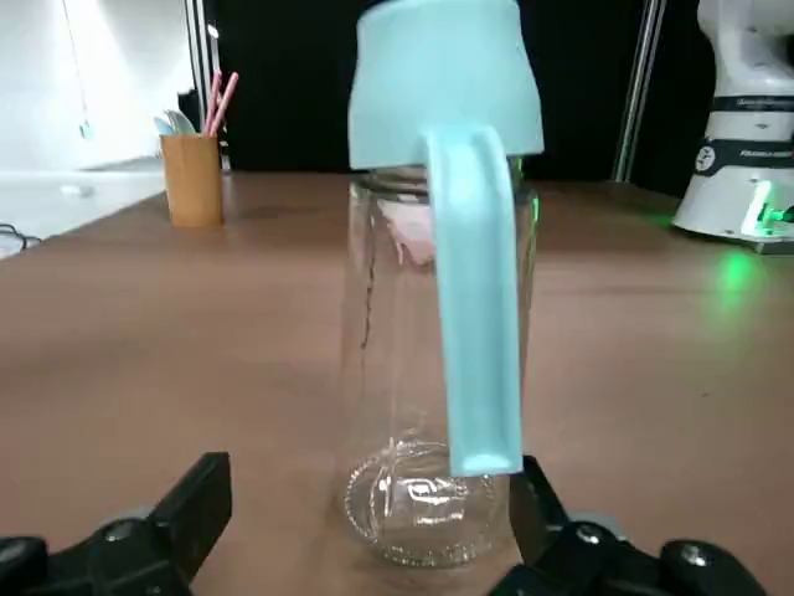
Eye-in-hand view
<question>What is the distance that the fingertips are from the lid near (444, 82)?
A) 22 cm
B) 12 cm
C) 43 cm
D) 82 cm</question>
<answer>B)</answer>
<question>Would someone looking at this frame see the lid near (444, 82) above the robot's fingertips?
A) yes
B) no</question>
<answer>A)</answer>
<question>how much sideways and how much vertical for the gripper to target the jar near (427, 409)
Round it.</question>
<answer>2 cm to the right, then 1 cm up</answer>
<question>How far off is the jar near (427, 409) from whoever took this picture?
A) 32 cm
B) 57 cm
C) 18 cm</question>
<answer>C)</answer>
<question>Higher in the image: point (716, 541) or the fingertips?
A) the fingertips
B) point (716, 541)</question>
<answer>A)</answer>
